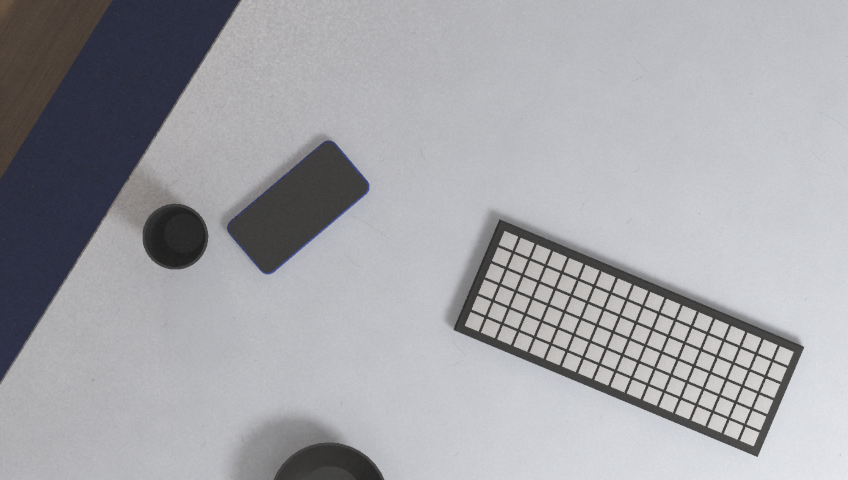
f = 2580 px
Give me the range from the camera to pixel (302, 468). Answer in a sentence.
Along the camera's viewing axis, pixel (302, 468) is 2.80 meters out.
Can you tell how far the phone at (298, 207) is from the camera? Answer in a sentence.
Measured from the camera, the phone at (298, 207) is 2.79 meters away.
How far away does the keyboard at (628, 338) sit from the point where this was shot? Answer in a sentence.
Looking through the camera, the keyboard at (628, 338) is about 2.79 meters away.
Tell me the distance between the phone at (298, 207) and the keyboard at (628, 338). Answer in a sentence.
A string stretched from the phone at (298, 207) to the keyboard at (628, 338) would measure 0.38 meters.
